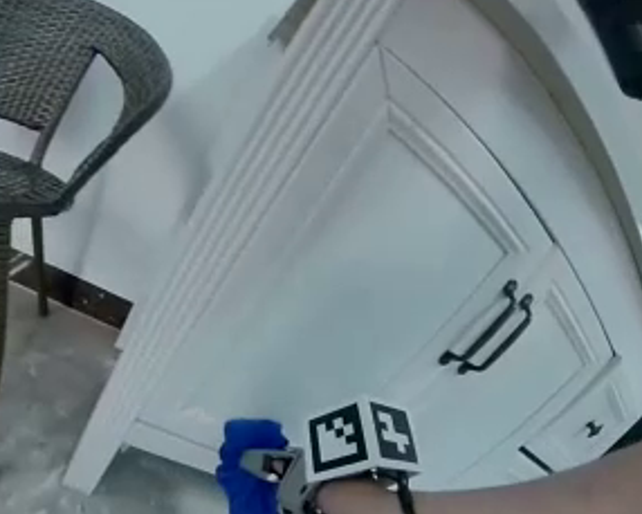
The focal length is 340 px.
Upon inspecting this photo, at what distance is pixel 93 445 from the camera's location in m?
0.319

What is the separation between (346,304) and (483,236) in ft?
0.518

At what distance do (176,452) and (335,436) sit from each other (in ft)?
0.781

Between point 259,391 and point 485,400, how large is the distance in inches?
13.03

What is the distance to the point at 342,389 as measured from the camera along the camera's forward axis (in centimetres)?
39.0

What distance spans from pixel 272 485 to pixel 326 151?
0.339 metres

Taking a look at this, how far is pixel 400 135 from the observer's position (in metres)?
0.308

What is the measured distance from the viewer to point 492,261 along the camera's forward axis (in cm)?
38.2

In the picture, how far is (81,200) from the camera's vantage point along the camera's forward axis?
0.681 metres

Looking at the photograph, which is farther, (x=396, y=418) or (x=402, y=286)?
(x=402, y=286)

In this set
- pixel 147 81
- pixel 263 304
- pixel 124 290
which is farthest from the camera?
pixel 124 290

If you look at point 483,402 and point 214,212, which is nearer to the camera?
point 214,212

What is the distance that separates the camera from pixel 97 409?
0.307 m

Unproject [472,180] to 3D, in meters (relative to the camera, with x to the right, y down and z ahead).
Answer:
(0.142, -0.074, 0.340)

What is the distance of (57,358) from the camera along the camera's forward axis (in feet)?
1.827

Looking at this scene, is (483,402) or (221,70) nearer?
(483,402)

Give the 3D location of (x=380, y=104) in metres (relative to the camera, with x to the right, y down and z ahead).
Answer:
(0.052, -0.124, 0.295)

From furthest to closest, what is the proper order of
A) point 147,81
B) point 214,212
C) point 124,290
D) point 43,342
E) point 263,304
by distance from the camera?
point 124,290 → point 43,342 → point 147,81 → point 263,304 → point 214,212

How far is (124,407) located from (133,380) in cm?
4.6

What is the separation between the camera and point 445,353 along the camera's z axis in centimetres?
40.7

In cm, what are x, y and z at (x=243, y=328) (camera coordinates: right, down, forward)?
(-7.5, 7.0, 32.8)

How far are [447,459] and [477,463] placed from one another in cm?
7.9

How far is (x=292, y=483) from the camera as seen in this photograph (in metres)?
0.256
